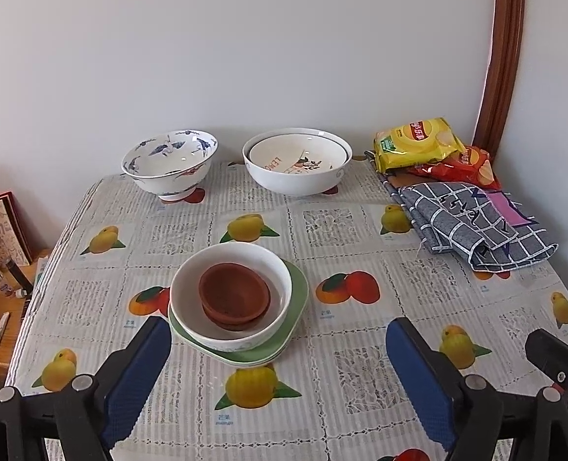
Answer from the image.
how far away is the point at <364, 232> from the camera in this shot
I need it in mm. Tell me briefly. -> 462mm.
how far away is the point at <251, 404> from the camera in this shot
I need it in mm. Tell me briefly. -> 266mm.
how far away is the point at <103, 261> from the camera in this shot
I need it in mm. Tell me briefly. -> 410mm.
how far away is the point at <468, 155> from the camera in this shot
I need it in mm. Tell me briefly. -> 544mm.
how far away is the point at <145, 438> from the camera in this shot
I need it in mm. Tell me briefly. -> 227mm.
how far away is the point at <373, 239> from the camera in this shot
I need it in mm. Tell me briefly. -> 447mm.
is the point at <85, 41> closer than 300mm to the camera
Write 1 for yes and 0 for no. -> 0
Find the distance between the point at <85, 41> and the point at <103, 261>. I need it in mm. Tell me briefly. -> Around 452mm.
